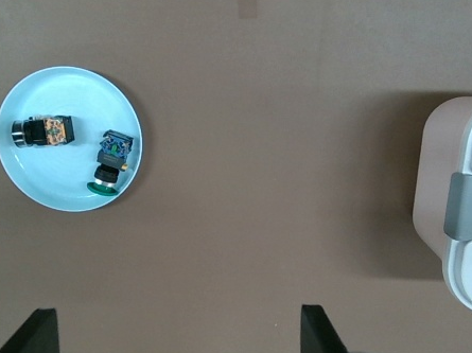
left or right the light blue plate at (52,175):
left
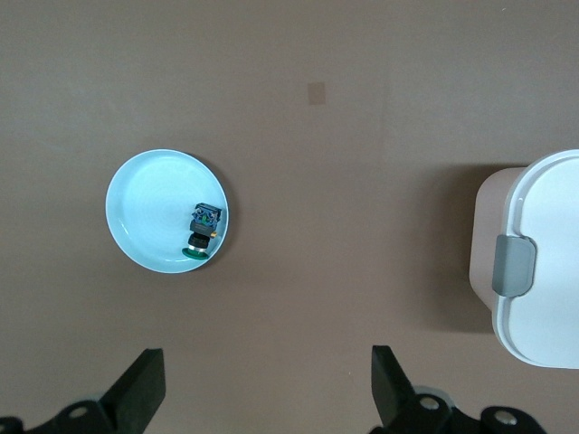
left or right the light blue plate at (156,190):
left
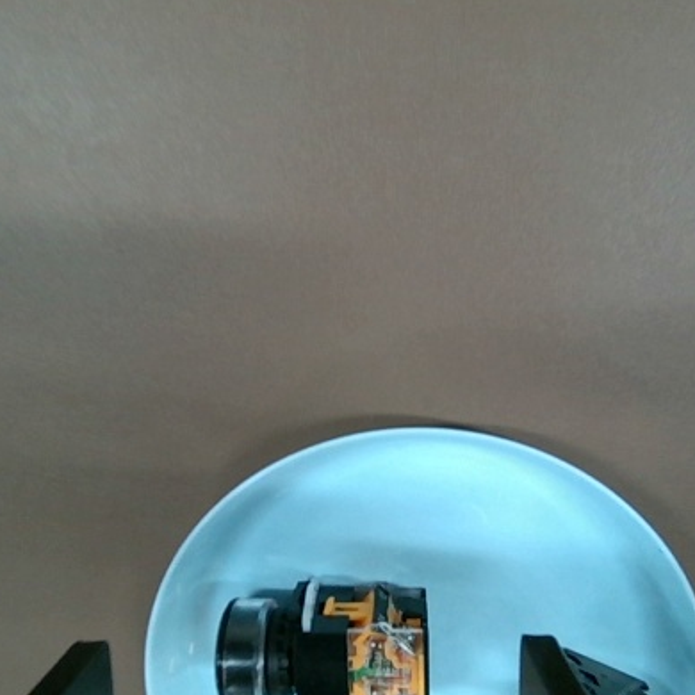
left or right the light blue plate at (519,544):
right
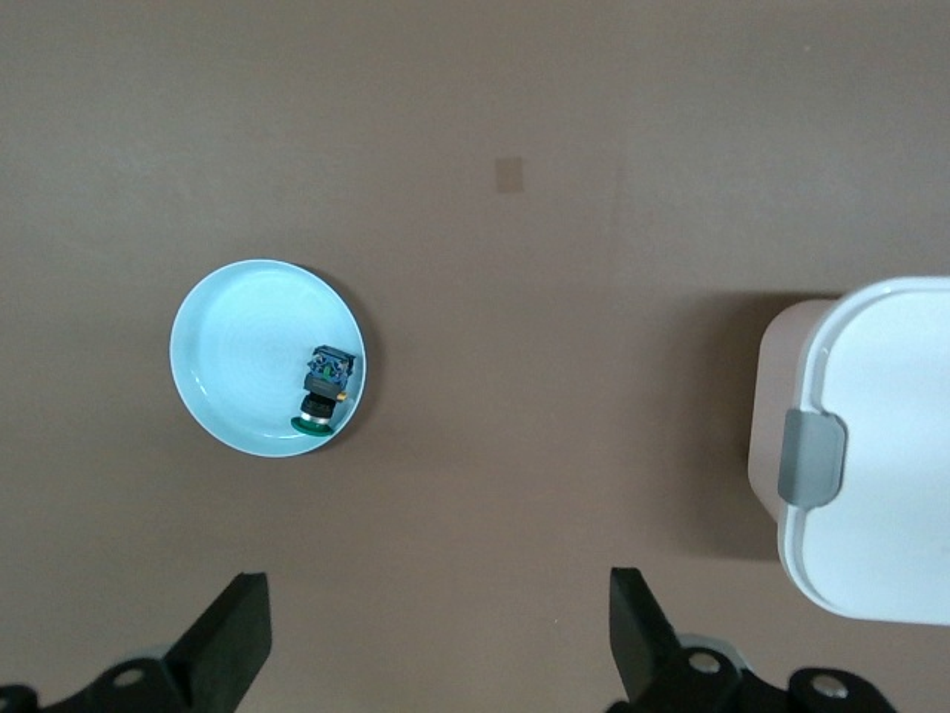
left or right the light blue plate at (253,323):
left
